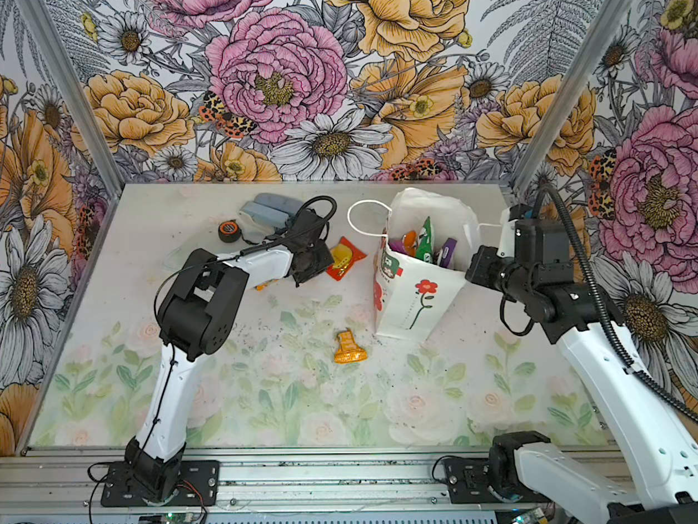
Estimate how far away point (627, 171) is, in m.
0.875
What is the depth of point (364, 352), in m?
0.906
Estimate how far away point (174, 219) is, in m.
1.154
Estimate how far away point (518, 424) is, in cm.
82.5
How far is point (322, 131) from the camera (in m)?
1.130
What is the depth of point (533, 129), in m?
1.141
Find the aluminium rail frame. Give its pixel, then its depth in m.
(397, 483), 0.773 m
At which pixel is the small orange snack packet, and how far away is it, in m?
(347, 351), 0.900 m
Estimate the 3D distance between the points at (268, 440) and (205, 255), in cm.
41.6
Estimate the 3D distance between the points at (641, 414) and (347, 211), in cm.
51.5
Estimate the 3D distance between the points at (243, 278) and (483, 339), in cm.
61.7
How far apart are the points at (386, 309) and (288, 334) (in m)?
0.230
